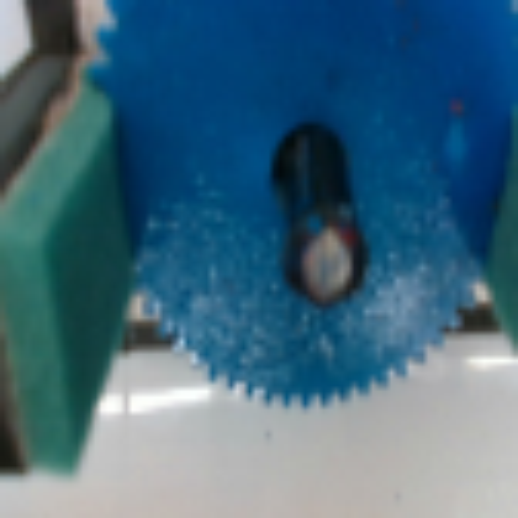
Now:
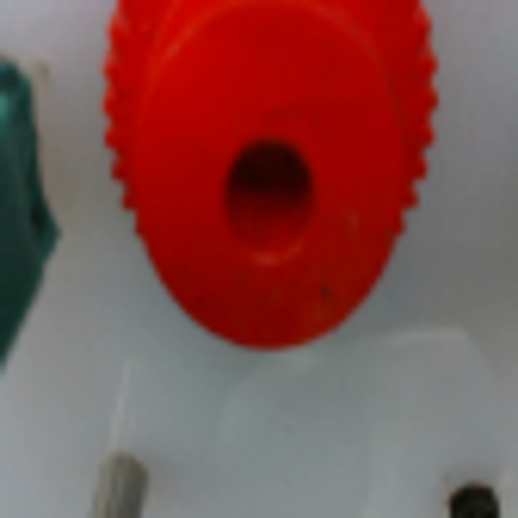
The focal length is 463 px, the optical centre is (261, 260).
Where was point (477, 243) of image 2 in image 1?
out of view
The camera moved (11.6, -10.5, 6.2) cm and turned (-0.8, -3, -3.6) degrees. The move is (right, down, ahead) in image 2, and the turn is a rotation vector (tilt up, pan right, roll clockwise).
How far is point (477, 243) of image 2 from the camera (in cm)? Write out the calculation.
In image 1: out of view, so can't triangulate
Estimated depth ≈ 21.4 cm
